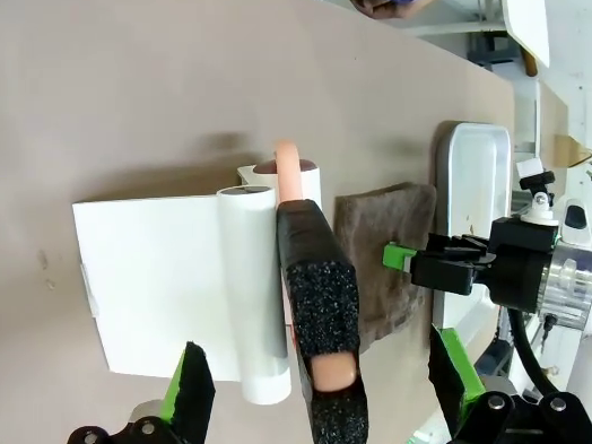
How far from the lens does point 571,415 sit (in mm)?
79

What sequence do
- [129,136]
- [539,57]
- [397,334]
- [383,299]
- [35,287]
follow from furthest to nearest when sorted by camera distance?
1. [539,57]
2. [397,334]
3. [383,299]
4. [129,136]
5. [35,287]

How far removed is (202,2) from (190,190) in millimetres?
123

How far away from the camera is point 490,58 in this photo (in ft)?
9.622

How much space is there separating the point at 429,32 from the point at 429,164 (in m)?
0.994

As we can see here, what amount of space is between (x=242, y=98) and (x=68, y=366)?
0.204m

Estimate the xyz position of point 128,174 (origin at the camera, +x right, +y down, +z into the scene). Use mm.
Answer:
(-96, -28, 220)

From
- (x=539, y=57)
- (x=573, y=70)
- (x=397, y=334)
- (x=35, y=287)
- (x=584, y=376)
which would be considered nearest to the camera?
(x=35, y=287)

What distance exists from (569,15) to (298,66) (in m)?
3.523

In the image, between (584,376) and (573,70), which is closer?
(584,376)

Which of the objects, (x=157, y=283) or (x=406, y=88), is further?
(x=406, y=88)

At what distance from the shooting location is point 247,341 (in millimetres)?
186

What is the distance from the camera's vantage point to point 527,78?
9.722 ft

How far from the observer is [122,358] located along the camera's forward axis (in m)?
0.215

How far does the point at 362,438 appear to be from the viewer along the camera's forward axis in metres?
0.132

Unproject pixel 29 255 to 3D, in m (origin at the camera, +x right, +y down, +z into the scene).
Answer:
(-0.139, 0.016, 0.182)

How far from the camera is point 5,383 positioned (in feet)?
0.559

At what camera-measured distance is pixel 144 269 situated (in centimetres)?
19.9

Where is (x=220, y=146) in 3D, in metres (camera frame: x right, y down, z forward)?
(-0.050, -0.050, 0.265)

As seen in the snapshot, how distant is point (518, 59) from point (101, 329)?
3734 millimetres

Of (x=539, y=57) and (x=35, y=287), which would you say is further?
(x=539, y=57)

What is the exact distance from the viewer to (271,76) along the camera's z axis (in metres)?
0.289

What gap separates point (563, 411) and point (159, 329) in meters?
0.189
